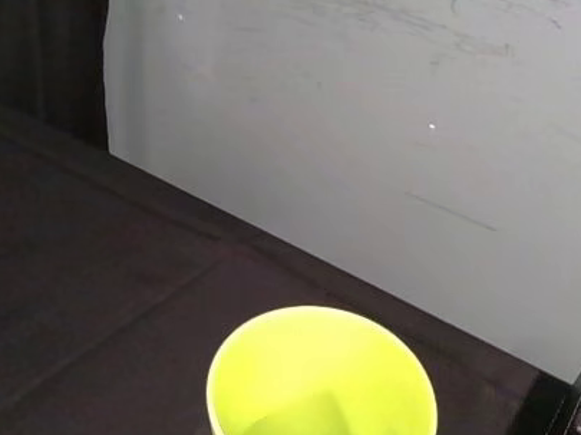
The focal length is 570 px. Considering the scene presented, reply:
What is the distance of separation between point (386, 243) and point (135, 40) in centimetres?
49.4

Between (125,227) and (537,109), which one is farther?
(537,109)

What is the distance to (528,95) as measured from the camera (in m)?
0.58

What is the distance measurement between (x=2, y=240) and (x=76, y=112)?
41.9cm

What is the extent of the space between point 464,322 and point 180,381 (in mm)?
476

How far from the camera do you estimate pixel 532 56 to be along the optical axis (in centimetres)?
56.8

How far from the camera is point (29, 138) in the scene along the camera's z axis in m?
0.60

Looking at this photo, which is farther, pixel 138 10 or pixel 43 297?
pixel 138 10

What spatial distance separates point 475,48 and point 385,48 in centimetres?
10.2

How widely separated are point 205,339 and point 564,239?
16.56 inches

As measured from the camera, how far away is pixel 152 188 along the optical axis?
543 millimetres

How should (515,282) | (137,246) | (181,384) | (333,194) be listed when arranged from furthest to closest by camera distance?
(333,194)
(515,282)
(137,246)
(181,384)

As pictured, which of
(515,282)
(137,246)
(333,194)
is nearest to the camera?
(137,246)

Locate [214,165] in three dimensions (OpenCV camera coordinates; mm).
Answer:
(-118, -79, 887)

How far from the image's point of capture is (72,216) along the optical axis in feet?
1.59

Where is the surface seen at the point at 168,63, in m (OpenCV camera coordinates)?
(-0.183, -0.228, 0.865)

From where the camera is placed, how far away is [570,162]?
1.897 feet

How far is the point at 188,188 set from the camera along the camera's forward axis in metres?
0.94

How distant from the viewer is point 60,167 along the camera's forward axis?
555 millimetres

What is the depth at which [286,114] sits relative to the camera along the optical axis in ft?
2.52

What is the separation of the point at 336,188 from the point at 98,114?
351mm

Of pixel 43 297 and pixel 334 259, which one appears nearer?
pixel 43 297

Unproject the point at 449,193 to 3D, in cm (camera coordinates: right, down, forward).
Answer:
(18.5, -2.7, 66.9)
